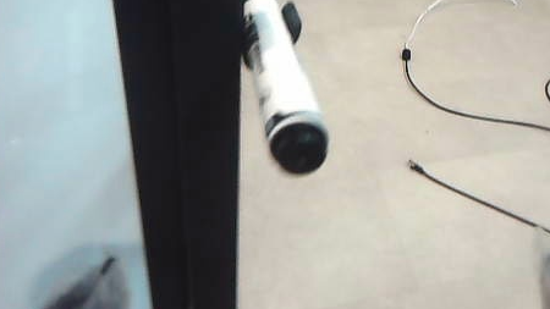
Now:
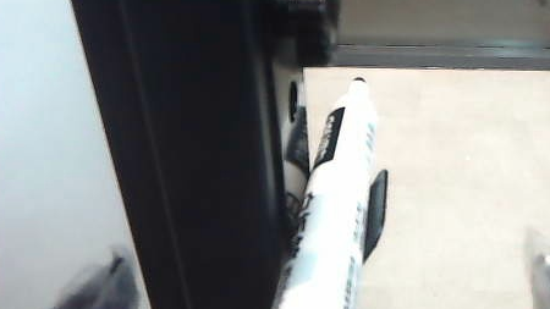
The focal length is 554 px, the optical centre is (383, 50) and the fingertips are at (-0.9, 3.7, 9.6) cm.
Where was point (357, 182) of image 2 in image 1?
[276, 7]
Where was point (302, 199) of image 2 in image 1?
[244, 18]
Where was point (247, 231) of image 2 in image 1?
[224, 29]
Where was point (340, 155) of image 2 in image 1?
out of view
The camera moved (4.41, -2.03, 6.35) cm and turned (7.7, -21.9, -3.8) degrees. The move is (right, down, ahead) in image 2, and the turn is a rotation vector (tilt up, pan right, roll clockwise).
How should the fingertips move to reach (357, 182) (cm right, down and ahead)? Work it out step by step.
Same point in image 1: (276, 7)
Lens distortion: small
Without the rotation = (276, 7) rotated by (-7.7, 21.9, 3.8) degrees = (491, 83)
Disparity in x = 491 - 357 = 134 px
Pixels from centre = 491 - 383 = 108 px
Depth = (focal length × move right - pixels from centre × move ahead) / disparity = (554 × 4.41 - 108 × 6.35) / 134 = (2443.14 - 685.8) / 134 = 1757.34 / 134 = 13.1 cm
Right of the camera = (x - centre x) × depth / focal length = (357 - 383) × 13.1 / 554 = -0.6 cm
Down from the camera = (y - centre y) × depth / focal length = (182 - 50) × 13.1 / 554 = 3.1 cm
From the fingertips = (right, down, depth) - fingertips = (-0.6, 3.1, 13.1) - (-0.9, 3.7, 9.6) = (0.3, -0.6, 3.5) cm
Would closing now pinch that exact spot? no
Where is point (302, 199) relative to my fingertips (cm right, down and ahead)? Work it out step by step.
Same point in image 1: (244, 18)
Lens distortion: small
Without the rotation = (244, 18) rotated by (-7.7, 21.9, 3.8) degrees = (459, 91)
Disparity in x = 459 - 302 = 157 px
Pixels from centre = 459 - 383 = 76 px
Depth = (focal length × move right - pixels from centre × move ahead) / disparity = (554 × 4.41 - 76 × 6.35) / 157 = (2443.14 - 482.6) / 157 = 1960.54 / 157 = 12.5 cm
Right of the camera = (x - centre x) × depth / focal length = (302 - 383) × 12.5 / 554 = -1.8 cm
Down from the camera = (y - centre y) × depth / focal length = (199 - 50) × 12.5 / 554 = 3.4 cm
From the fingertips = (right, down, depth) - fingertips = (-1.8, 3.4, 12.5) - (-0.9, 3.7, 9.6) = (-0.9, -0.3, 2.9) cm
Would closing now pinch that exact spot? no
